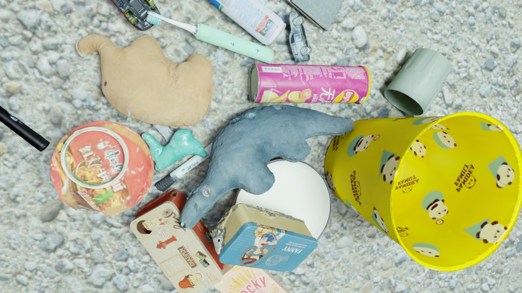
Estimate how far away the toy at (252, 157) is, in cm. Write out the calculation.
Opposite edges: (182, 227), (337, 116)
True span parallel to the image plane ≈ 32.4 cm
Apparent span = √((337 − 182)² + (227 − 116)²) = 191 px
Focal length ≈ 370 px
Distance from the camera = focal length × true span / apparent span = 370 × 32.4 / 191 = 62.8 cm
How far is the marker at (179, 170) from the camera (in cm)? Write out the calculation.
Opposite edges: (157, 189), (210, 150)
True span parallel to the image plane ≈ 11.7 cm
Apparent span = √((210 − 157)² + (189 − 150)²) = 66 px
Distance from the camera = focal length × true span / apparent span = 370 × 11.7 / 66 = 65.6 cm
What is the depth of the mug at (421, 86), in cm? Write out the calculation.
Opposite edges: (441, 54), (399, 110)
True span parallel to the image plane ≈ 13.9 cm
Apparent span = √((441 − 399)² + (110 − 54)²) = 70 px
Distance from the camera = focal length × true span / apparent span = 370 × 13.9 / 70 = 73.5 cm
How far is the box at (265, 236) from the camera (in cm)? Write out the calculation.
Opposite edges: (215, 228), (310, 253)
True span parallel to the image plane ≈ 16.3 cm
Apparent span = √((310 − 215)² + (253 − 228)²) = 98 px
Distance from the camera = focal length × true span / apparent span = 370 × 16.3 / 98 = 61.5 cm
